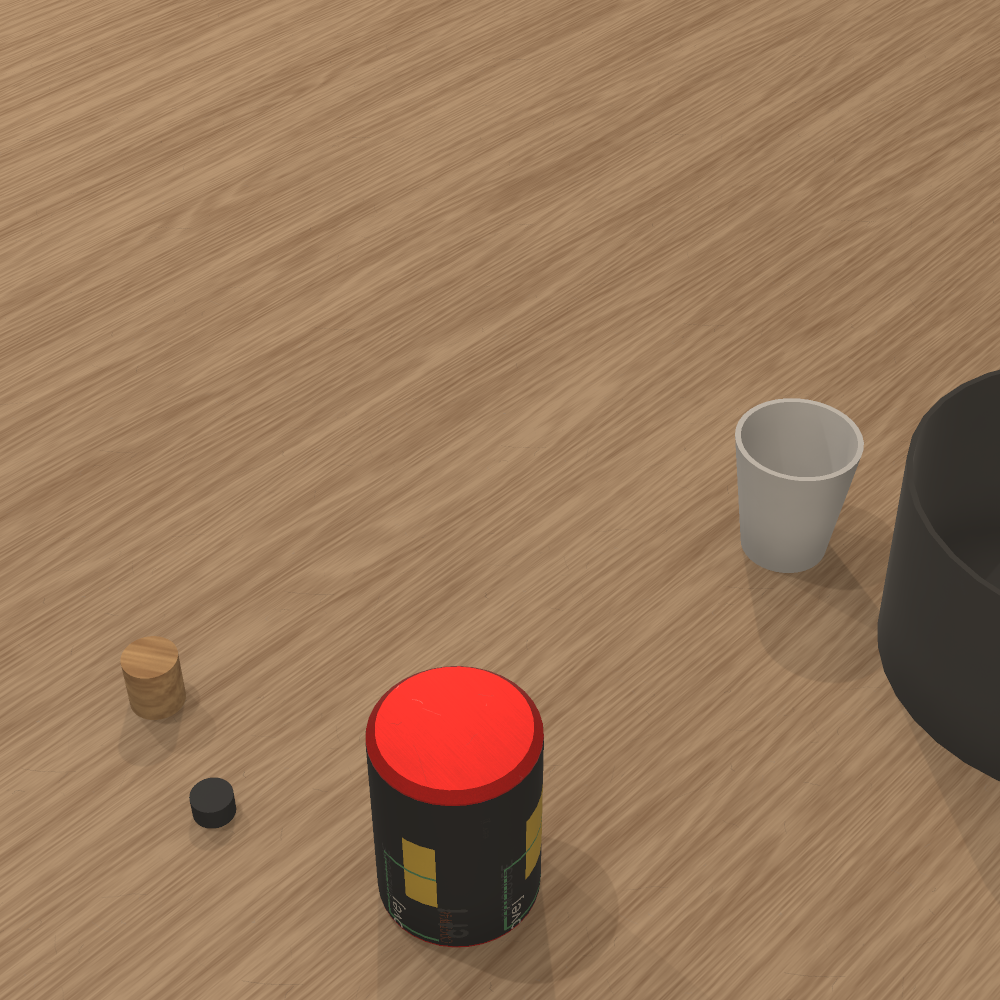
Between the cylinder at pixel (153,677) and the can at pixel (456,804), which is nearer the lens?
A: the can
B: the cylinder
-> A: the can
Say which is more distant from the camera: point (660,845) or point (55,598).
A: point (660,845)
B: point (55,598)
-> B: point (55,598)
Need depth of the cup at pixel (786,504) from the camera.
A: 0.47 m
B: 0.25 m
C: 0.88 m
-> C: 0.88 m
